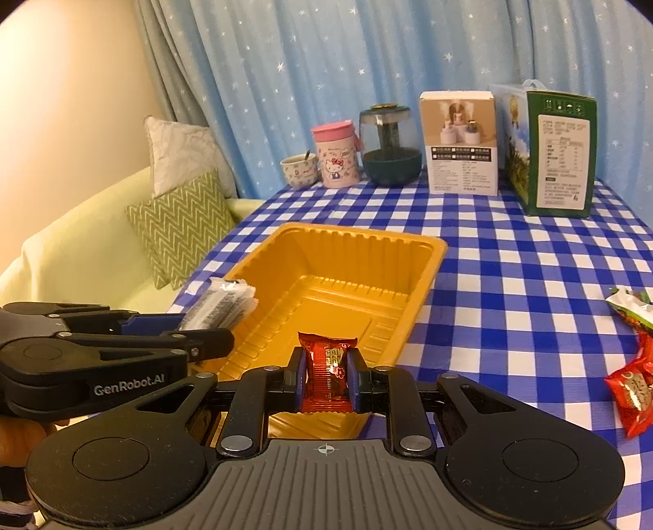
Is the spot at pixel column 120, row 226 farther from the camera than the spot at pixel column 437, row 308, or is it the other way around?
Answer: spot at pixel column 120, row 226
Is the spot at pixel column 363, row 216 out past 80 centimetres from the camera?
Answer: no
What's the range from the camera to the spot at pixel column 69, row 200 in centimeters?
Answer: 97.2
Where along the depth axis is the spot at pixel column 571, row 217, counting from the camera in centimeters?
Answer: 37.7
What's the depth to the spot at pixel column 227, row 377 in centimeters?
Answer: 30.5
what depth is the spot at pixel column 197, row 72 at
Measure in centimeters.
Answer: 104.0
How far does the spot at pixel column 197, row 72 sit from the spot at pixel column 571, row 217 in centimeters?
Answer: 144.6
